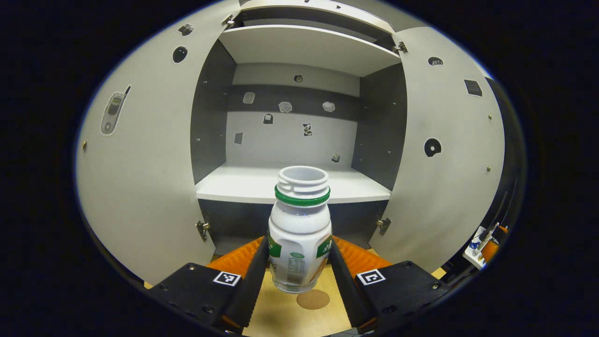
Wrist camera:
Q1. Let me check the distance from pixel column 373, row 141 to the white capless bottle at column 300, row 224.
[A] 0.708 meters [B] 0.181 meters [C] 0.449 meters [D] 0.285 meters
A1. C

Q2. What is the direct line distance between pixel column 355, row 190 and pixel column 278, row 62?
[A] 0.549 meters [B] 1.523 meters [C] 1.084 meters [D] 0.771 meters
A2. A

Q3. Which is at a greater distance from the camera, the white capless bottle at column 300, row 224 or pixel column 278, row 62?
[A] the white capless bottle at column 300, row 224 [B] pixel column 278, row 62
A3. B

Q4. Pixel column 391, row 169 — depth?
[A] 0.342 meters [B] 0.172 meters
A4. A

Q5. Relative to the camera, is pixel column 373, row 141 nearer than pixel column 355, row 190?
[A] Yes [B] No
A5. B

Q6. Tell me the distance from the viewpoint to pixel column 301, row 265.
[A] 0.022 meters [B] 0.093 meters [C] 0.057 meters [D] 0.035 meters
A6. B

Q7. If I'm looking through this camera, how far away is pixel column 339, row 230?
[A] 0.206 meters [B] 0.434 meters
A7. B

